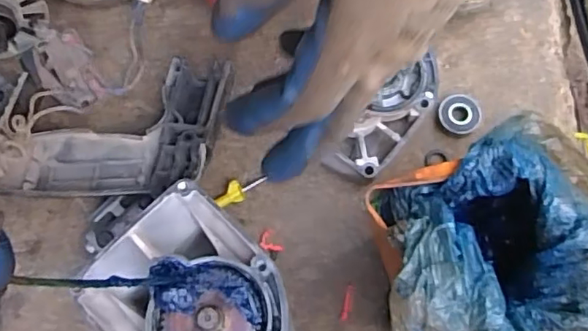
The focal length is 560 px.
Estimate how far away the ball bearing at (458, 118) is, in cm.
42.5
